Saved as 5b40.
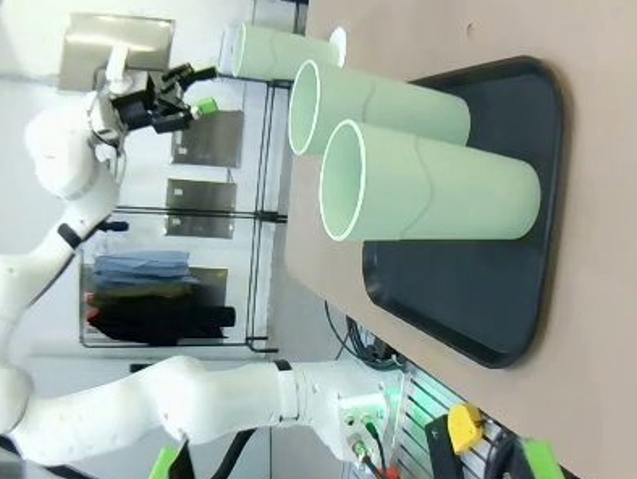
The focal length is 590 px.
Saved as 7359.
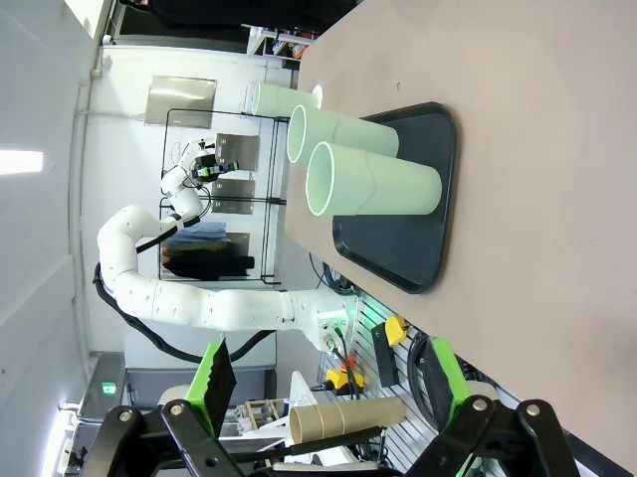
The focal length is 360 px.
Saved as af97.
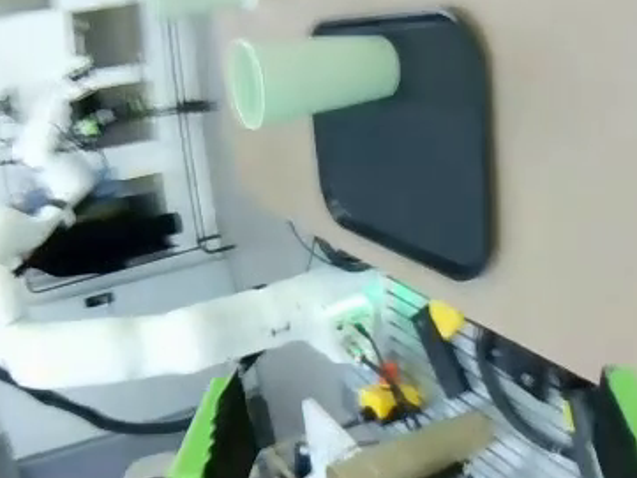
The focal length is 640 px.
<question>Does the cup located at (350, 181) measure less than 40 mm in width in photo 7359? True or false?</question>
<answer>false</answer>
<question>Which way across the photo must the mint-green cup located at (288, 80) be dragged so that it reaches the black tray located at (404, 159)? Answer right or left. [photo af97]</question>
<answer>right</answer>
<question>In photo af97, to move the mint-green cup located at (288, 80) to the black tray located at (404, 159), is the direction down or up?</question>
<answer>down</answer>
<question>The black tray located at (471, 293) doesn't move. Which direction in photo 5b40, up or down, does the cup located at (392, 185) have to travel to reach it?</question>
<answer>down</answer>
